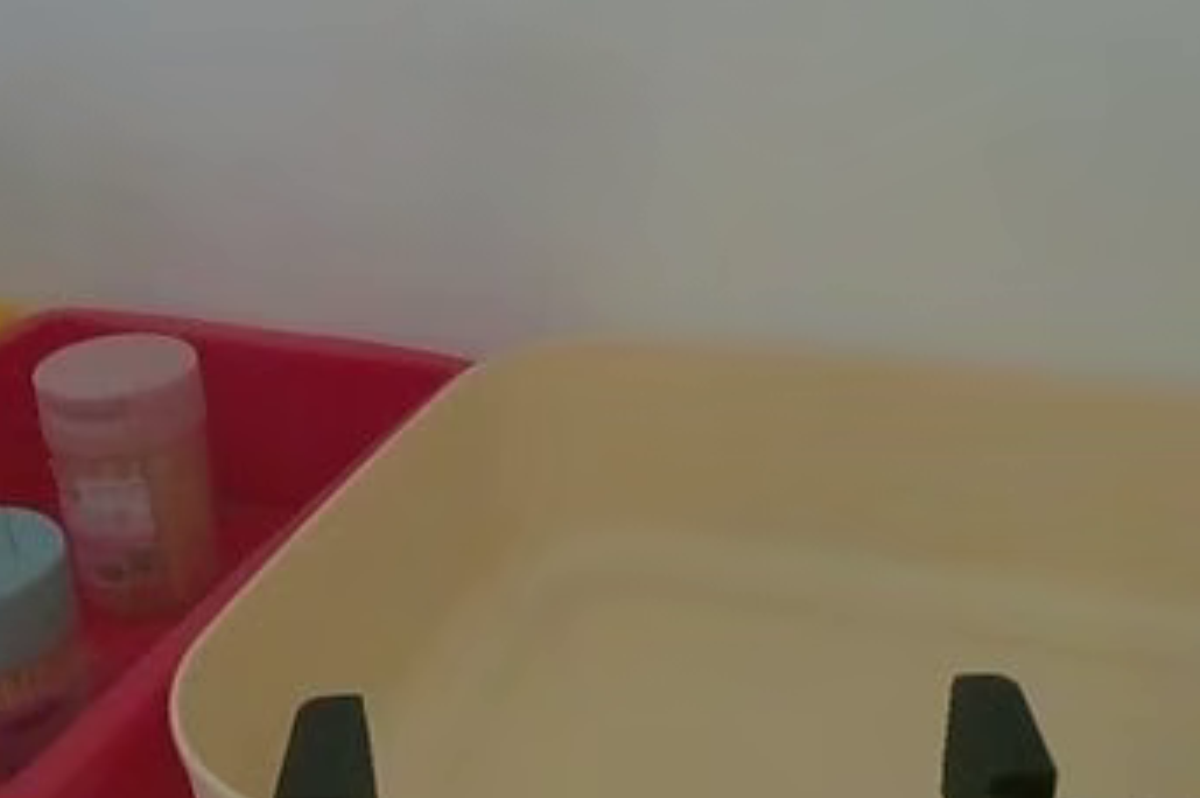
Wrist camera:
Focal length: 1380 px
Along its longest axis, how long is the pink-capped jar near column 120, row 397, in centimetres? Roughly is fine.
about 9cm
